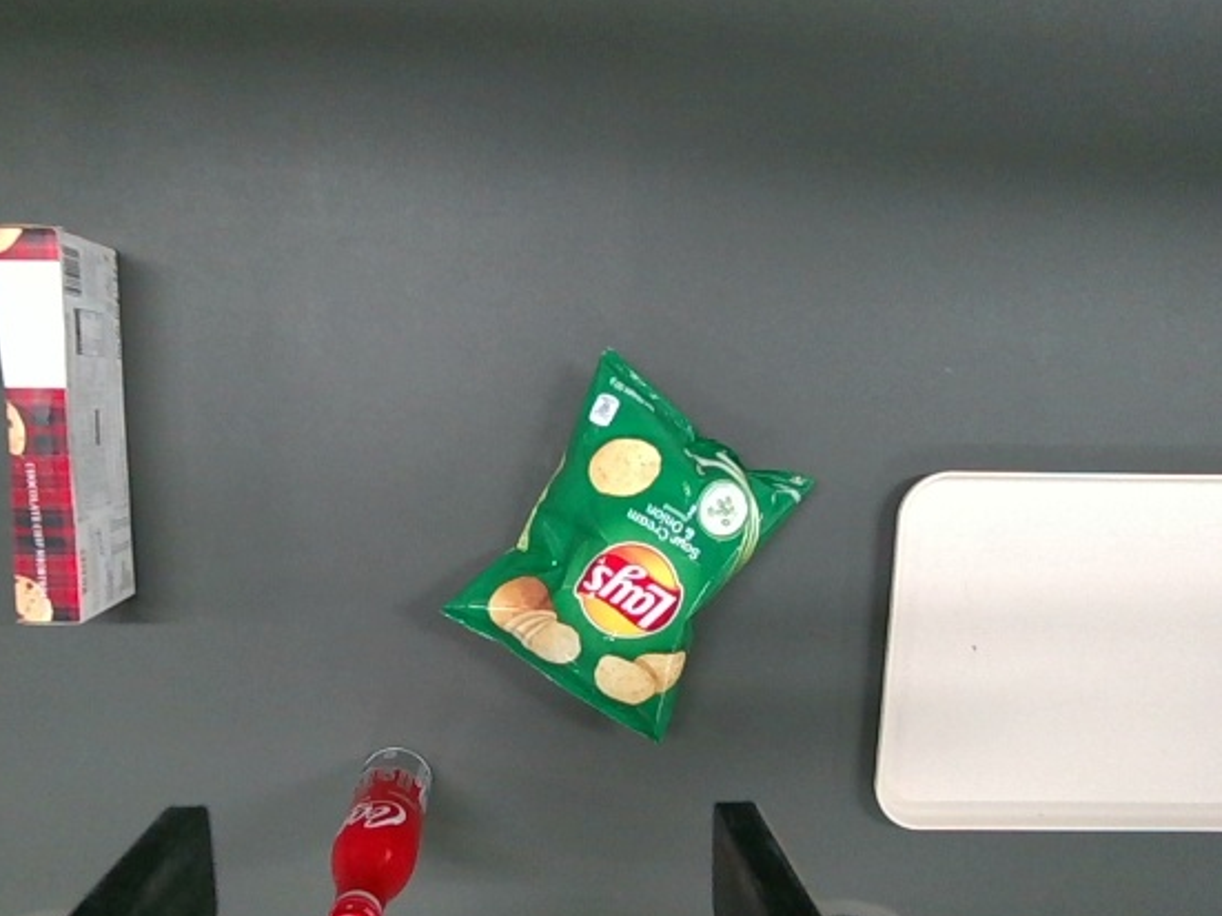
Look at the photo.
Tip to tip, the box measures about 0.24m.
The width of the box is 0.08m.
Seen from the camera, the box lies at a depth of 0.51m.
